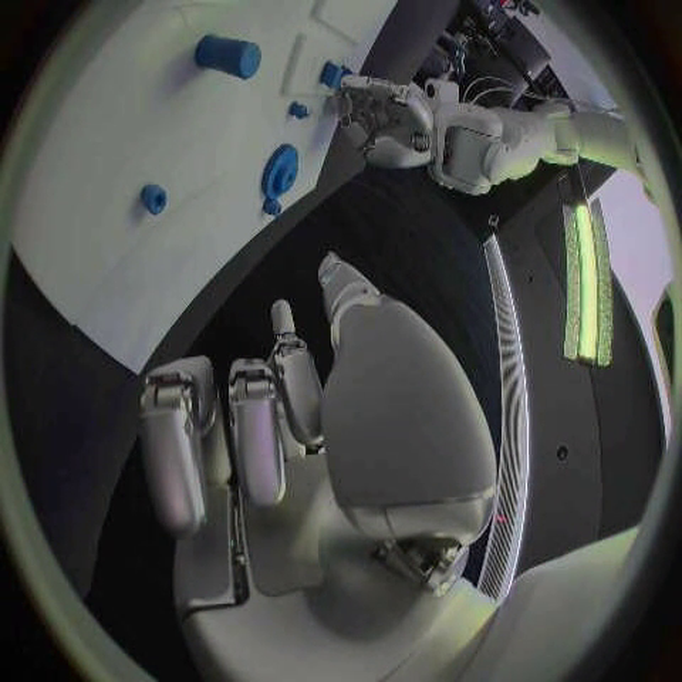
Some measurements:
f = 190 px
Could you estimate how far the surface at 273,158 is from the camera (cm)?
17.4

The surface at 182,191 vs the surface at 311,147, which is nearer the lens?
surface at 182,191

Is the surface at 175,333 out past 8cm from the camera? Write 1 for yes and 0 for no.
1

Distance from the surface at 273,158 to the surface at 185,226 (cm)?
11.8

